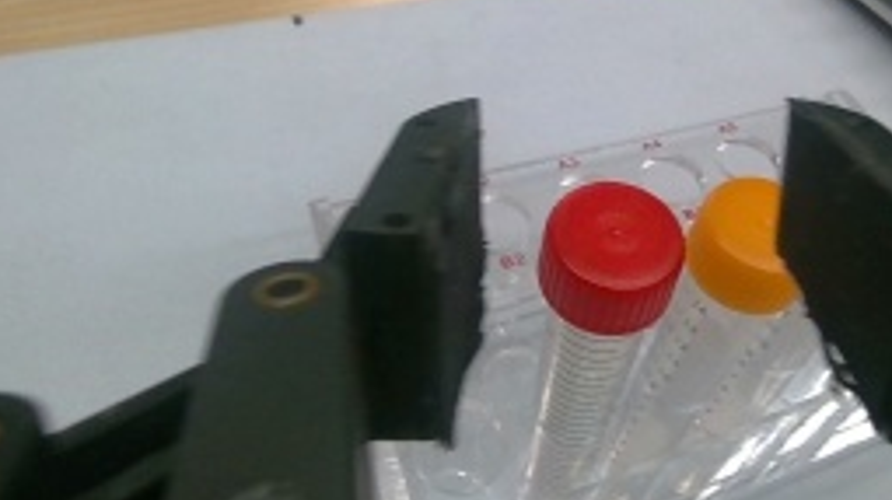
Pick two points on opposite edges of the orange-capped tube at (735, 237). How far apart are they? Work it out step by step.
Physical size ≈ 2.1 cm
Edge pixels: (725, 182), (750, 313)
Size in the image = √((750 − 725)² + (313 − 182)²) = 133 px
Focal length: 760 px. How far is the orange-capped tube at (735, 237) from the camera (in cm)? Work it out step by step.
Distance from the camera = focal length × physical size ÷ size in the image = 760 × 2.1 ÷ 133 = 12.0 cm
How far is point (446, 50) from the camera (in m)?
0.326
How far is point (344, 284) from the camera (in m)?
0.074
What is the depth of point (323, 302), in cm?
7.0
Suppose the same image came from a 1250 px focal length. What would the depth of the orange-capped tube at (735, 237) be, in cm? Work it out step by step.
Distance from the camera = focal length × physical size ÷ size in the image = 1250 × 2.1 ÷ 133 = 19.7 cm
